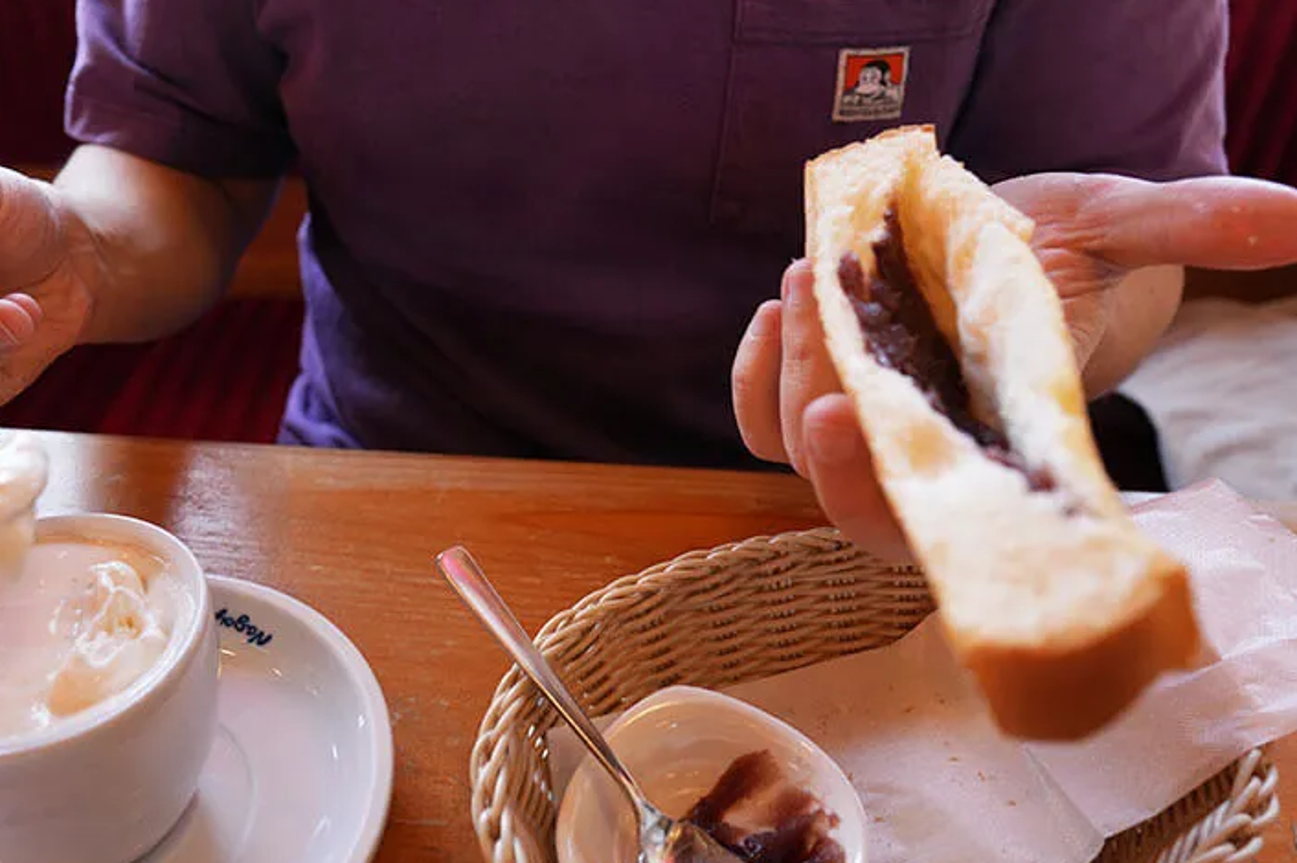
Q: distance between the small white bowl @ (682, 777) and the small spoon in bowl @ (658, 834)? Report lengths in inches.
1.0
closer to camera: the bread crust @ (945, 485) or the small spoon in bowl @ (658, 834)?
bread crust
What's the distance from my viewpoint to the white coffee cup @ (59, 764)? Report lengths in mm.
399
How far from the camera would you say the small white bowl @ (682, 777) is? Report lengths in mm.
473
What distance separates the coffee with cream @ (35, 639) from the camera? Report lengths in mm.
426
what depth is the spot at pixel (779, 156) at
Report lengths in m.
0.596
